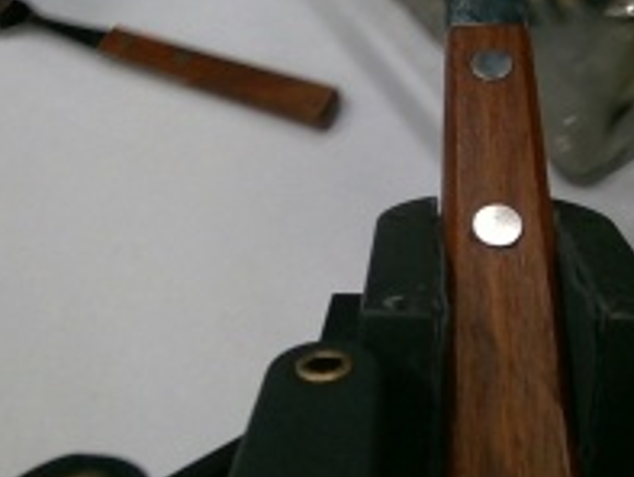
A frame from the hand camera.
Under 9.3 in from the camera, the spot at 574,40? yes
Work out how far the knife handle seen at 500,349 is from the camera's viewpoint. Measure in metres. 0.076 m
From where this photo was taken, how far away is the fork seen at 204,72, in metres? 0.257 m
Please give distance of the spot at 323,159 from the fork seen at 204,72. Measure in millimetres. 56 mm
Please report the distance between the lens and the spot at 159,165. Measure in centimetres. 25.2 cm
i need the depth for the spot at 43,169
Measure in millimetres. 261 mm
